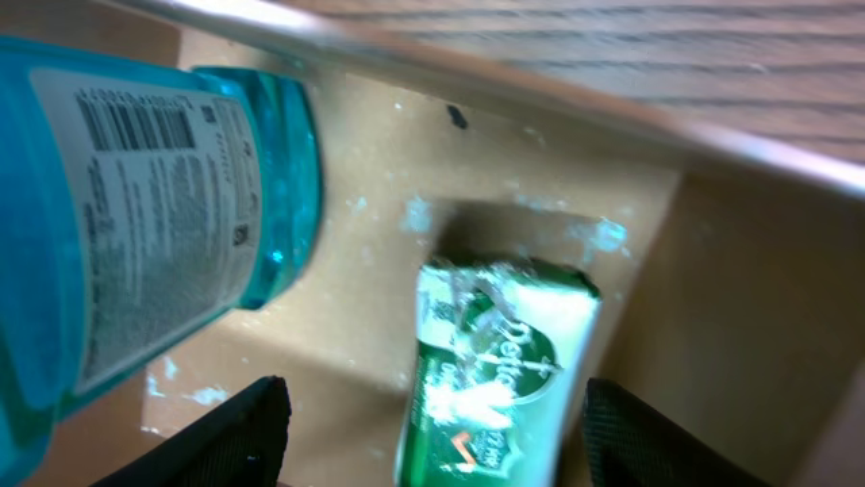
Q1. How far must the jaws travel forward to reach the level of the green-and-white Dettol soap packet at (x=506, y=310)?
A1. 4.3 cm forward.

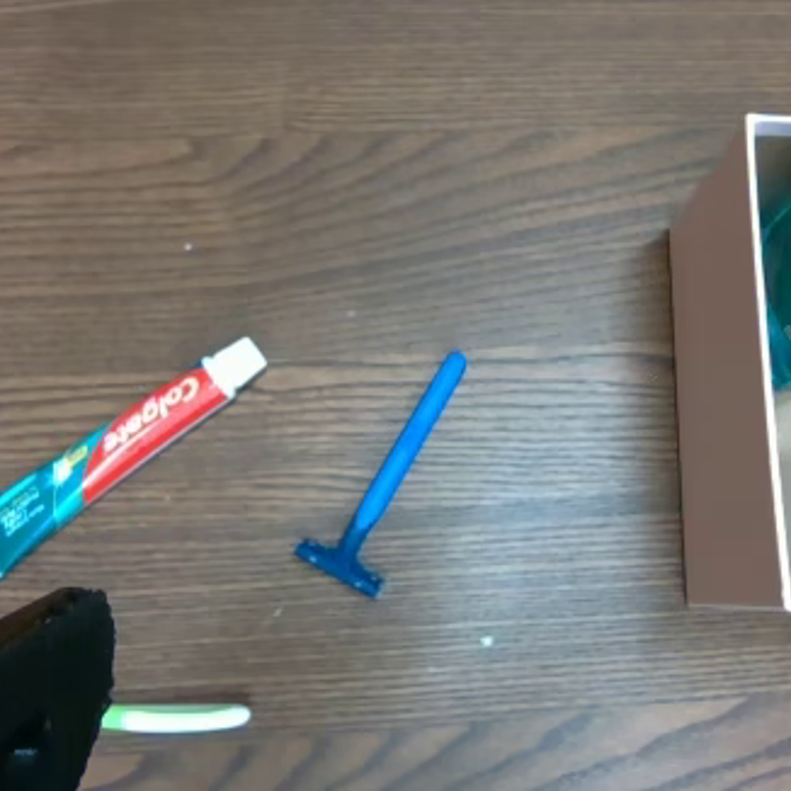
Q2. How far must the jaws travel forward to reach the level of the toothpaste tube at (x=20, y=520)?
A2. 19.8 cm forward.

